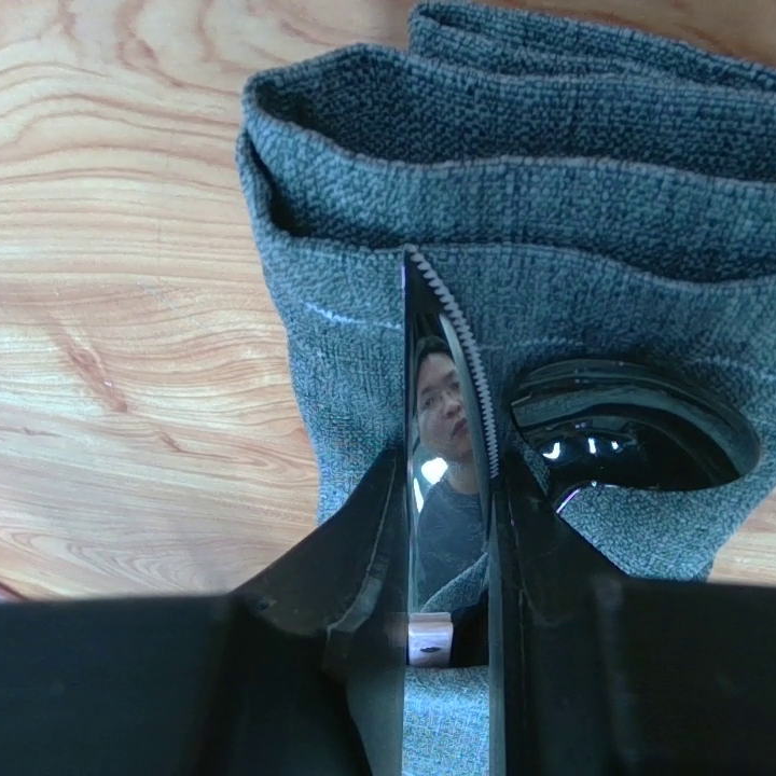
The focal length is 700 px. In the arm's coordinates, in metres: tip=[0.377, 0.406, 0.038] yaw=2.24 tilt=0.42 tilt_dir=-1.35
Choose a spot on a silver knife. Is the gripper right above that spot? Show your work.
Silver knife: at (443, 389)
Where the gripper would land: (473, 412)
Offset right in the picture ≈ 0.007 m (measured in the arm's xy plane; from this camera angle, the point appears left of the landing spot)
Offset up in the picture ≈ 0.035 m
Picture right, in the arm's axes = (cos(yaw), sin(yaw)) = (cos(2.24), sin(2.24)) = (-0.620, 0.784)
Picture up, in the arm's axes = (-sin(yaw), cos(yaw)) = (-0.784, -0.620)
Move = offset right · picture right + offset up · picture up = 0.007 · (-0.620, 0.784) + 0.035 · (-0.784, -0.620) = (-0.032, -0.016) m
New position = tip + move = (0.377, 0.406) + (-0.032, -0.016) = (0.345, 0.390) m
Length of the move = √((-0.032)² + (-0.016)²) = 0.036 m
Lined up (within 0.02 m)? 0.036 ≥ 0.02, so no
